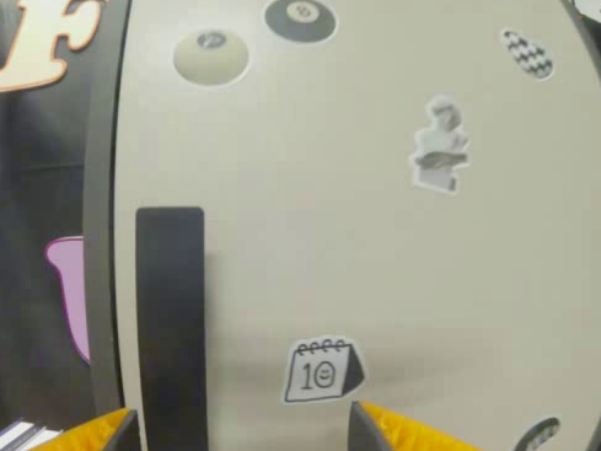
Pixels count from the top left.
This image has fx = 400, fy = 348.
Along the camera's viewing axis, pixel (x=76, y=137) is 64.2 cm out.
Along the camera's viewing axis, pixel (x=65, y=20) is 61.9 cm out.
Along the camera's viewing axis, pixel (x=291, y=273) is 17.8 cm out.
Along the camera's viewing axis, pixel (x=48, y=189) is 62.5 cm out.
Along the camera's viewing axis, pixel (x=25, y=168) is 62.0 cm out.
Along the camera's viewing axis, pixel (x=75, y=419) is 57.0 cm out.
